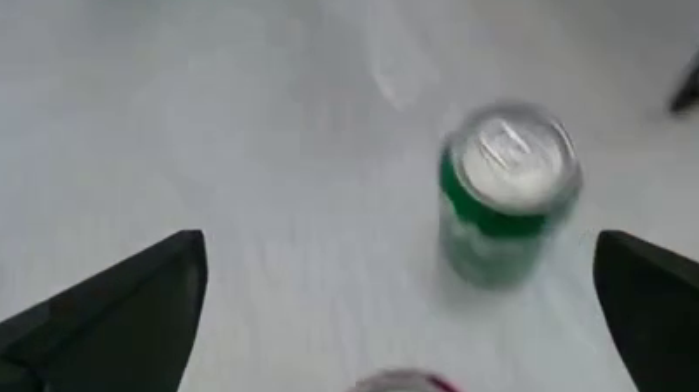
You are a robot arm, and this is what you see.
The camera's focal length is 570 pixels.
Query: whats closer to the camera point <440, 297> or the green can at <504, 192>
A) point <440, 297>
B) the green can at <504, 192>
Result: B
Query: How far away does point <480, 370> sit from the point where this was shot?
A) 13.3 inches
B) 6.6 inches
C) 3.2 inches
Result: A
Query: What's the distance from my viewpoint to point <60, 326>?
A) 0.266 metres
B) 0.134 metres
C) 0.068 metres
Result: C
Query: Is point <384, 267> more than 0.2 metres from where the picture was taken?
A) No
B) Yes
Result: B
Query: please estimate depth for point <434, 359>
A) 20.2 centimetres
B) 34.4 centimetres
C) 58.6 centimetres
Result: B
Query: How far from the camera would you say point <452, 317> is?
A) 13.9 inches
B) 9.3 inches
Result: A
